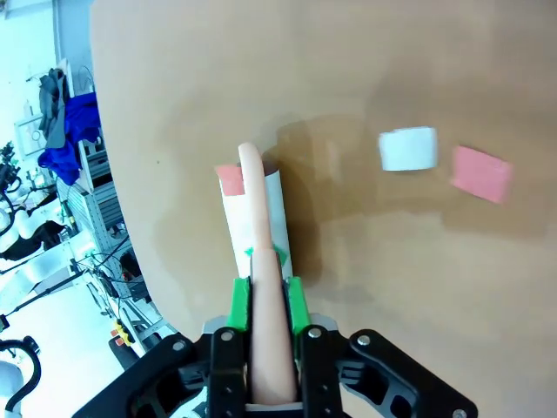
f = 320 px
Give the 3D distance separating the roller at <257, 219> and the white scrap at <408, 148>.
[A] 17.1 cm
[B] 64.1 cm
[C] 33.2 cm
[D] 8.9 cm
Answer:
[D]
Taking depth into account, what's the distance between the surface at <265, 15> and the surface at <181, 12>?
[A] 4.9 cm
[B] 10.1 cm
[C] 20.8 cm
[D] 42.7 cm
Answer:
[B]
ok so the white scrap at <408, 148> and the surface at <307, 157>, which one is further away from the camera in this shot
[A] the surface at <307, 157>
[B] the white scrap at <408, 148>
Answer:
[A]
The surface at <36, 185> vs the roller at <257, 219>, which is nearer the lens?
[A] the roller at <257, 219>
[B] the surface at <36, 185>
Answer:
[A]
